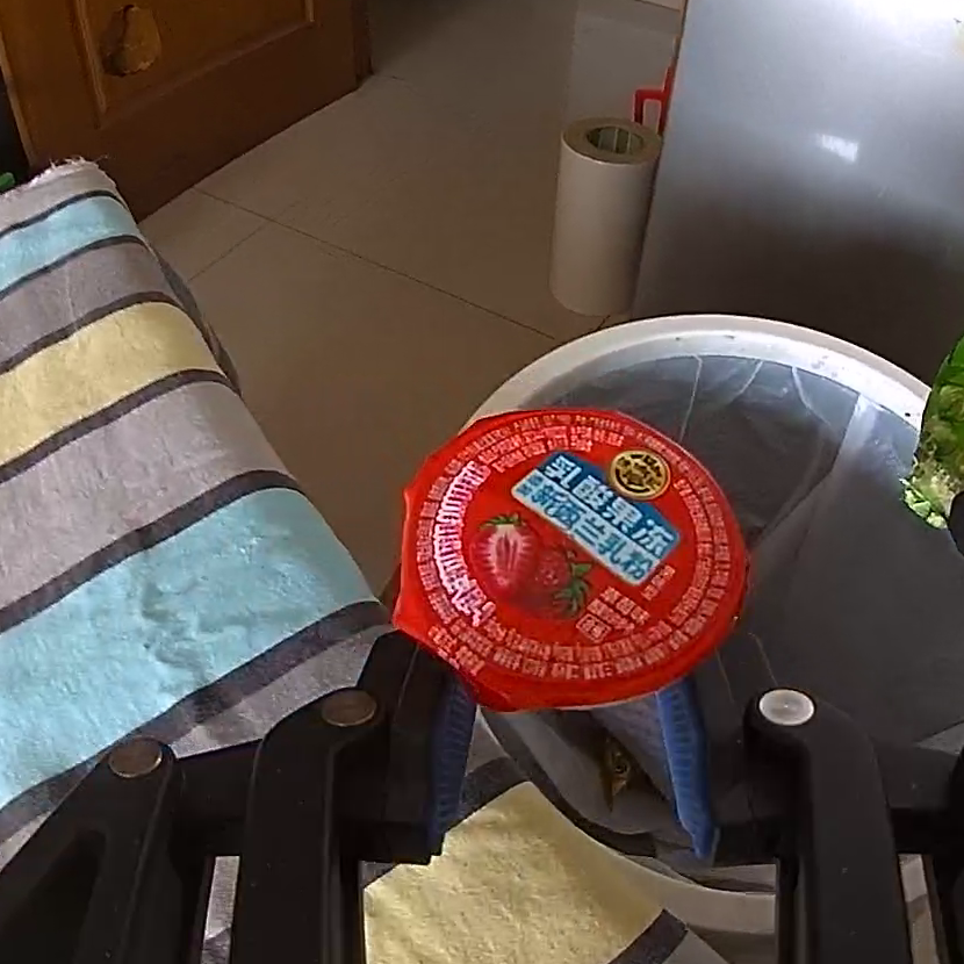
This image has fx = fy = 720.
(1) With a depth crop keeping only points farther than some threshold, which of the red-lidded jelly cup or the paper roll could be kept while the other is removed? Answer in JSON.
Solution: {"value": "the paper roll"}
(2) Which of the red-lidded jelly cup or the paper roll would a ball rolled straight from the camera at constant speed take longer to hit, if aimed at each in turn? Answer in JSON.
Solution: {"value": "the paper roll"}
